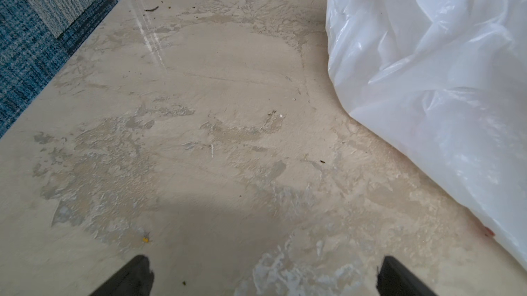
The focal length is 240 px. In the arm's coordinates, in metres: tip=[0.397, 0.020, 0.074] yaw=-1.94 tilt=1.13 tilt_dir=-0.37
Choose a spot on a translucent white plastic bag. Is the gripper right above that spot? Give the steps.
Translucent white plastic bag: pixel (469, 58)
Going straight down, the gripper lands at: (267, 288)
Offset right in the image ≈ 0.125 m
Offset up in the image ≈ 0.104 m
Image right, in the arm's axes = (cos(yaw), sin(yaw)) = (cos(-1.94), sin(-1.94)) = (-0.361, -0.933)
Image up, in the arm's axes = (-sin(yaw), cos(yaw)) = (0.933, -0.361)
Move = offset right × image right + offset up × image up = 0.125 × (-0.361, -0.933) + 0.104 × (0.933, -0.361) = (0.052, -0.154) m
New position = tip + move = (0.397, 0.020) + (0.052, -0.154) = (0.449, -0.134) m
Distance to move = √(0.052² + (-0.154)²) = 0.163 m
Lined up (within 0.02 m)? 0.163 ≥ 0.02, so no
